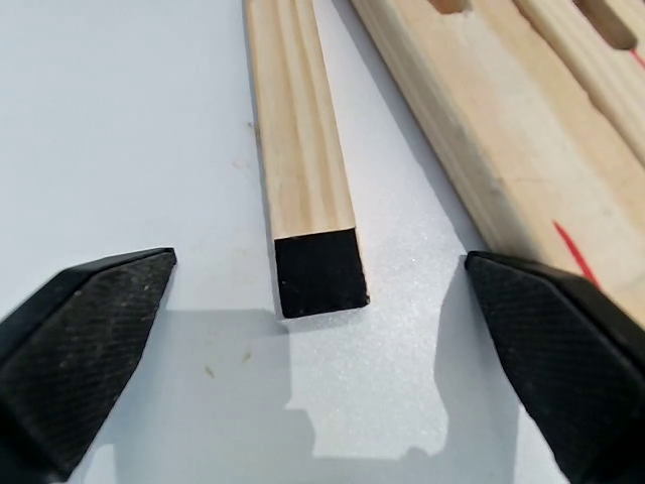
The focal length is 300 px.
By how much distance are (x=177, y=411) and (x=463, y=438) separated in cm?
8.1

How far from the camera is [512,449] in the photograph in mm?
84

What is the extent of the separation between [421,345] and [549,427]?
34 mm

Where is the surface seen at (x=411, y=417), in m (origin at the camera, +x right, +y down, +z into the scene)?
(0.026, 0.047, 0.086)

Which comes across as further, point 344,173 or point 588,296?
point 344,173

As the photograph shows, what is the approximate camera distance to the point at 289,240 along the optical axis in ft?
0.305

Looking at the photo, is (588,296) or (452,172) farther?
(452,172)

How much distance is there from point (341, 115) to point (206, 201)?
0.196 feet

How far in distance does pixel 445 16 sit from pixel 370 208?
0.077 metres

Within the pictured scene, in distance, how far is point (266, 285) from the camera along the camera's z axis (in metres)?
0.098

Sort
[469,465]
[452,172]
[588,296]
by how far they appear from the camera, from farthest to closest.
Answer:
1. [452,172]
2. [469,465]
3. [588,296]

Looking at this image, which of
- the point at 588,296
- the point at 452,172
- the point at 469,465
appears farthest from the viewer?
the point at 452,172

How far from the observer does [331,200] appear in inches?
3.81

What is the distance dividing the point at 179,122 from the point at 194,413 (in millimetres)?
102

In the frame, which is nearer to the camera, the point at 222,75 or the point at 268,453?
the point at 268,453

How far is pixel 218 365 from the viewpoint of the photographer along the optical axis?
3.62 inches

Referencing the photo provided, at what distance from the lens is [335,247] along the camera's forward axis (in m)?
0.092

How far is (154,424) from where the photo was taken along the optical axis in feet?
0.286

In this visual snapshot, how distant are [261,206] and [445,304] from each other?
69mm

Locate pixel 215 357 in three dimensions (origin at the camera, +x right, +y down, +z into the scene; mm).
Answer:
(-32, 33, 93)

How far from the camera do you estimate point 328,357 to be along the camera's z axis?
0.299ft

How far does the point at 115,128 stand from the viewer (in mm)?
118

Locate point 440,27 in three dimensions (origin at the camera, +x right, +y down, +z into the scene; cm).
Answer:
(4.3, -8.0, 11.0)
